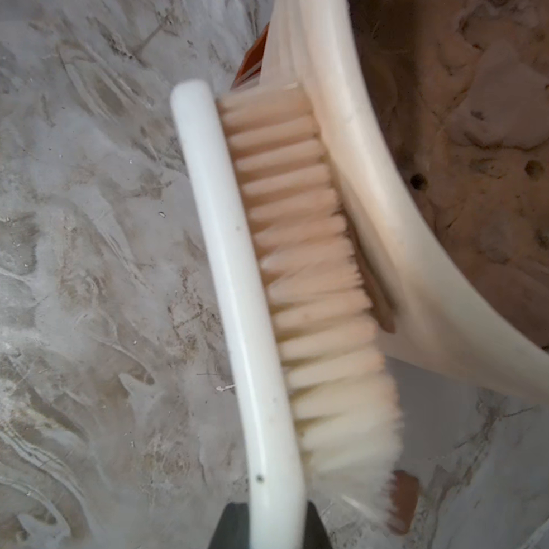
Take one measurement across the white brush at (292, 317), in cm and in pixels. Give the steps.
Real span: about 3.1 cm
Edges: (224, 329), (370, 304)
Span in pixels = sqrt((370 - 224)^2 + (329 - 304)^2) = 148 px
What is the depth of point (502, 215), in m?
0.149
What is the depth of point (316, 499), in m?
0.250
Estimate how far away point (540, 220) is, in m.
0.153
